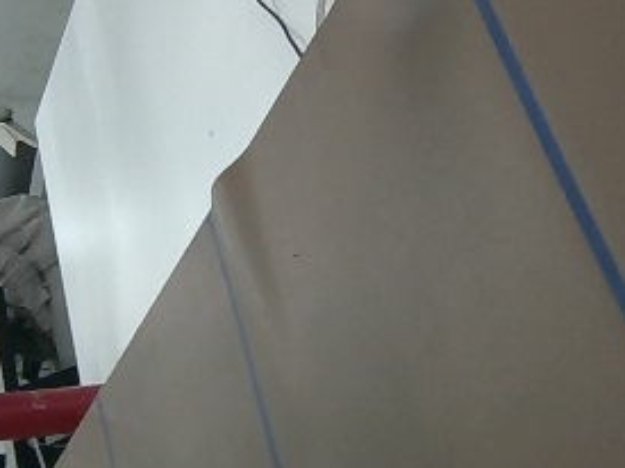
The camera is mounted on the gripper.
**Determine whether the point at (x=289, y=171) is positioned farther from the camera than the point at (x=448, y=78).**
yes

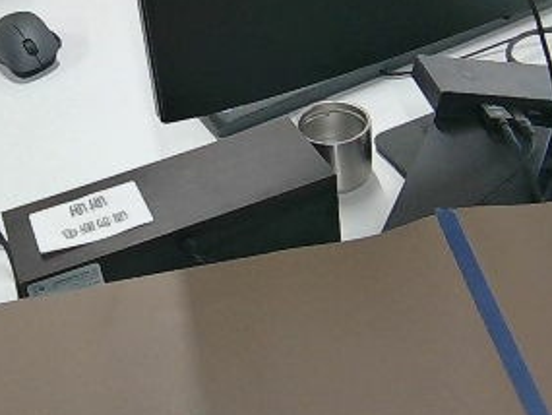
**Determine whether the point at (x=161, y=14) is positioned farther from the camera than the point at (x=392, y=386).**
yes

